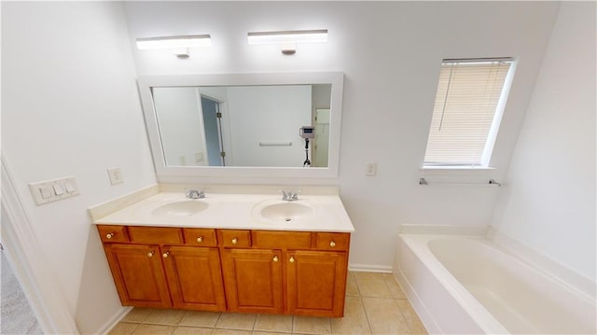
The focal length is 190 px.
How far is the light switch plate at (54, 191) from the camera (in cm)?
107.2
